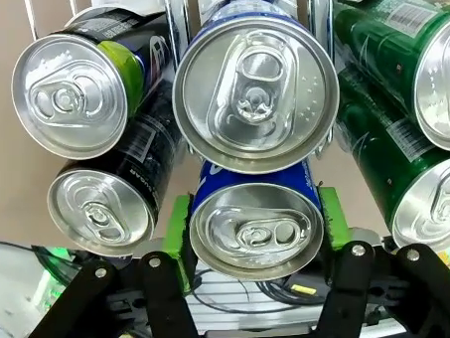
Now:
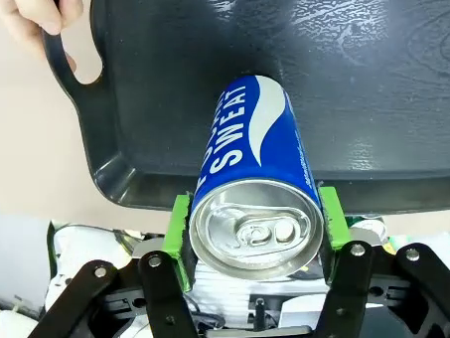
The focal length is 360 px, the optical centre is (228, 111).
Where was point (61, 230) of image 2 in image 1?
out of view
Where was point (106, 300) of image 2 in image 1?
on the gripper
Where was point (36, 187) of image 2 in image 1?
out of view
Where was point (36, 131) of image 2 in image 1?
out of view
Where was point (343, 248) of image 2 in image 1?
on the gripper
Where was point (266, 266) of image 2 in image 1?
moved
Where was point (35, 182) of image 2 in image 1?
out of view
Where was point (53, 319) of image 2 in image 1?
on the gripper
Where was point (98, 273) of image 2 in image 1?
on the gripper
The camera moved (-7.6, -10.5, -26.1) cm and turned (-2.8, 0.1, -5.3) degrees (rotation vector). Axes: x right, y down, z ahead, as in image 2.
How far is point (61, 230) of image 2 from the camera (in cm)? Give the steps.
In image 1: out of view, so can't triangulate
Depth by eye: about 80.6 cm
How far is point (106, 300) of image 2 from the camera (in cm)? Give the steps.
In image 1: it moves with the camera, so can't triangulate
Depth by eye: about 9.8 cm
